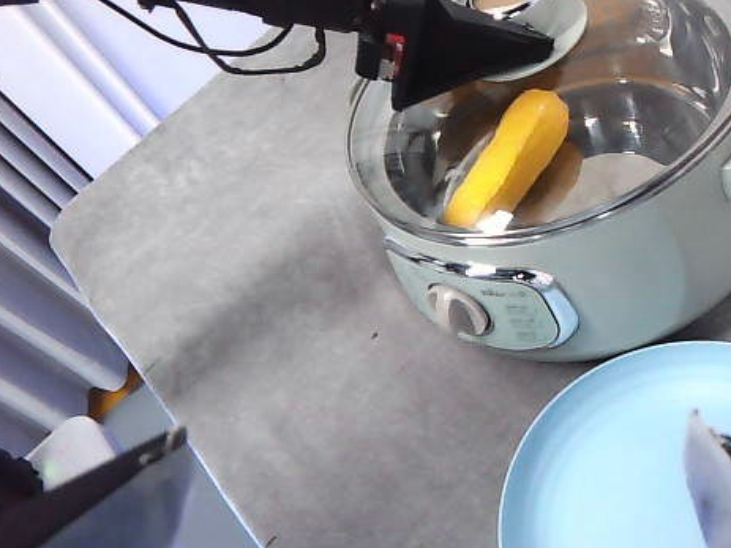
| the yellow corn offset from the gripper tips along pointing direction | 348 mm |
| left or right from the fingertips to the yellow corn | right |
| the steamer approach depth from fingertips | 232 mm |
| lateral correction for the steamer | right 100 mm |
